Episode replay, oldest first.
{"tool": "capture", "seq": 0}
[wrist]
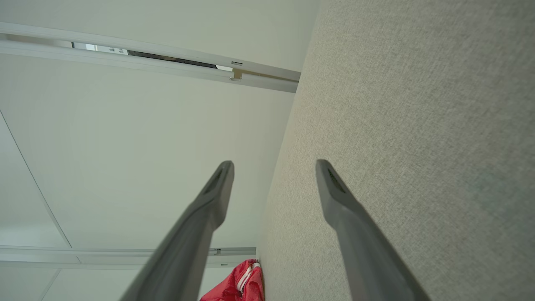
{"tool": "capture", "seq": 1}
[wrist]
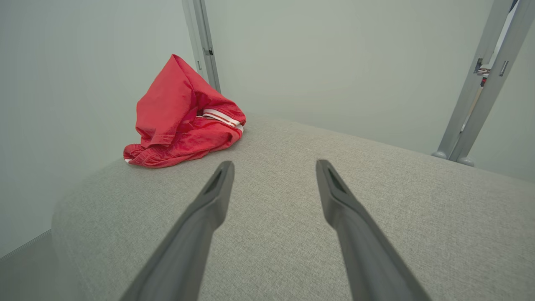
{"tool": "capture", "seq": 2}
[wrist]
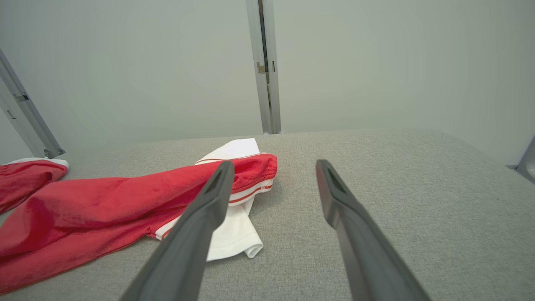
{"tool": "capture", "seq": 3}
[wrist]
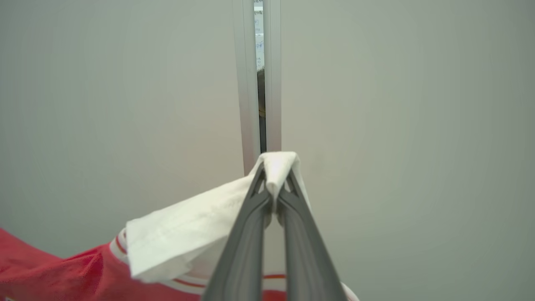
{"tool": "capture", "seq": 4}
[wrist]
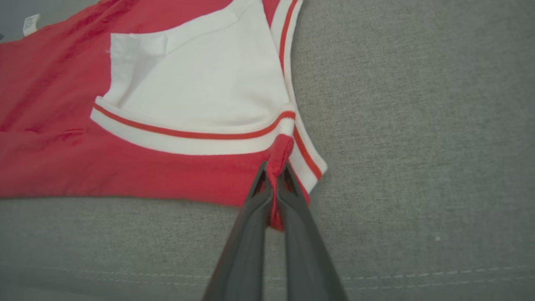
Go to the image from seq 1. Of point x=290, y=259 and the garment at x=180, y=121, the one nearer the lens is point x=290, y=259.
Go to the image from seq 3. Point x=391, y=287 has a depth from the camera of 50 centimeters.
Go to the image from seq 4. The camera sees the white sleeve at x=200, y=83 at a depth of 15 centimeters.
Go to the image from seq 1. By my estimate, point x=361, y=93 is 67 centimeters from the camera.
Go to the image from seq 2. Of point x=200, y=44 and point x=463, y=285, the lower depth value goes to point x=463, y=285.
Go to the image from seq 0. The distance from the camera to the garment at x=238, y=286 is 56 centimeters.
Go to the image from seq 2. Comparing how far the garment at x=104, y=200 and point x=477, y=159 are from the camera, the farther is point x=477, y=159.
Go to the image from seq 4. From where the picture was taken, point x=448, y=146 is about 10 centimeters away.
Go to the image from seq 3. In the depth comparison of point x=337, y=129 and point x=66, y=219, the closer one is point x=337, y=129.
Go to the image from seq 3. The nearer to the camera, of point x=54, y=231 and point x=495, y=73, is point x=495, y=73.
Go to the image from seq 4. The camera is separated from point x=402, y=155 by 11 centimeters.
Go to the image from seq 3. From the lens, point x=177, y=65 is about 42 centimeters away.
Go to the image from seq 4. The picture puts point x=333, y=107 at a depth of 12 centimeters.
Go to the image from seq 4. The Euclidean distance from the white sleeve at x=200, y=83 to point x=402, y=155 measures 13 centimeters.
